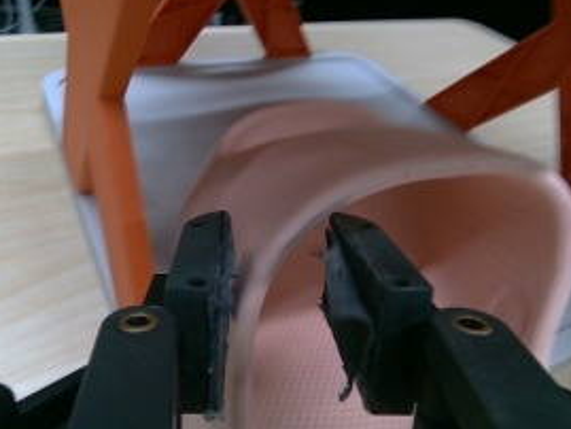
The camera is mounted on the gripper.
nearest pick (the point at (3,289), the point at (122,300)) - the point at (122,300)
distance from camera to the point at (383,92) - 33.8 cm
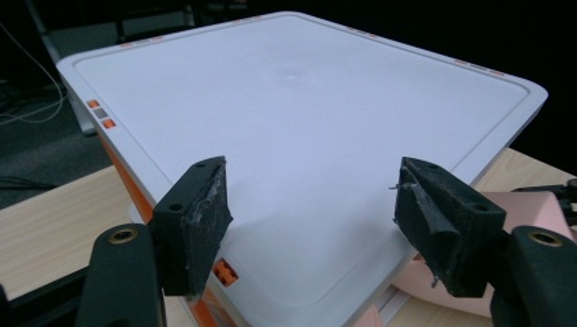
nearest pick (the point at (305,244), the point at (263,26)) - the point at (305,244)
distance from camera to the point at (470,120) - 18.1 cm
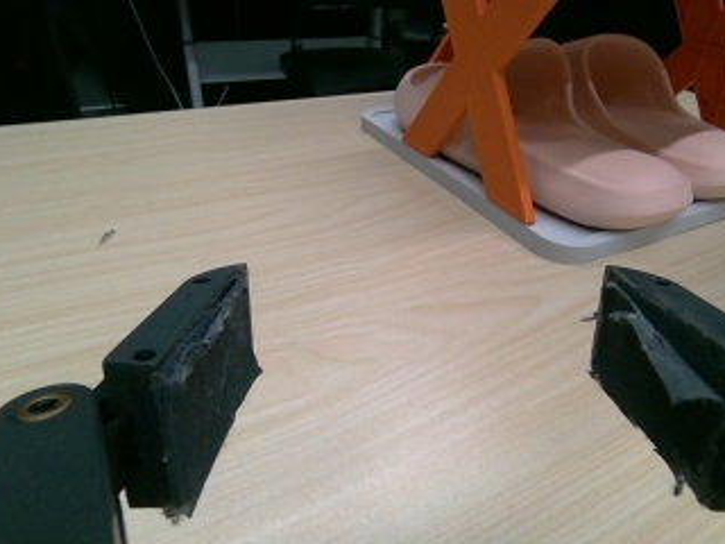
nearest pick (the point at (66,245), the point at (404,143)) - the point at (66,245)
distance from camera to the point at (553,402) - 19.3 cm
